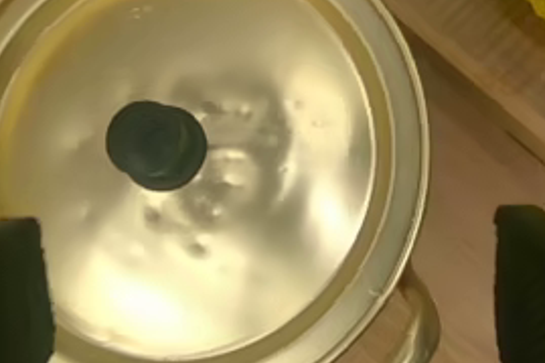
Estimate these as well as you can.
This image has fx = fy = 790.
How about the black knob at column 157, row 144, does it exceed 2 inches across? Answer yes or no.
No.
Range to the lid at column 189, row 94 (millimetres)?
263 millimetres.
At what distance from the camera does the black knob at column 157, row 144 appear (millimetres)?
234 millimetres.
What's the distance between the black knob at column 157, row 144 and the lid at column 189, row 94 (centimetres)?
3.3 centimetres.
